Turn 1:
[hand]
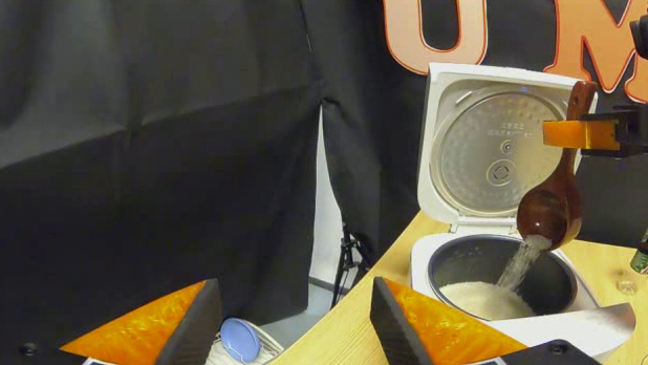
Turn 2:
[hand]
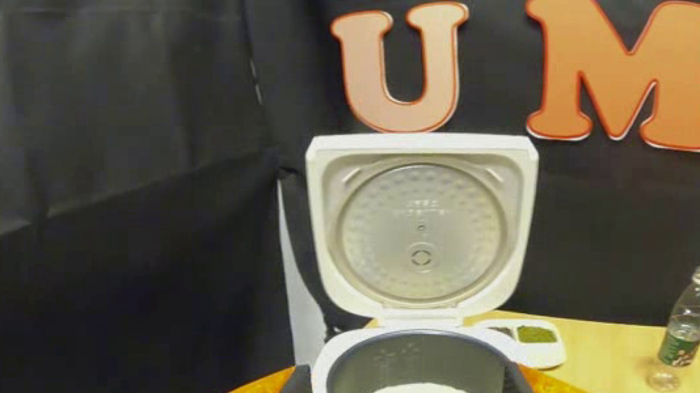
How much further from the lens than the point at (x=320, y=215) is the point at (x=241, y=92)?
About 54.8 cm.
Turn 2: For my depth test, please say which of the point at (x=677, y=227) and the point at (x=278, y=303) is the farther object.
The more distant is the point at (x=278, y=303).
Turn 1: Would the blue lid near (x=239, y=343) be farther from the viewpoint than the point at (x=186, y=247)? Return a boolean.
true
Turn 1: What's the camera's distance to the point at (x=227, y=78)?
66.4 cm or so.
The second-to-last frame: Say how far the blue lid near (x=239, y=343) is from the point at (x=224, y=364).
I'd say 11.1 cm.
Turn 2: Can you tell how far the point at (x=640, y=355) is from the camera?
That's 52.7 cm.
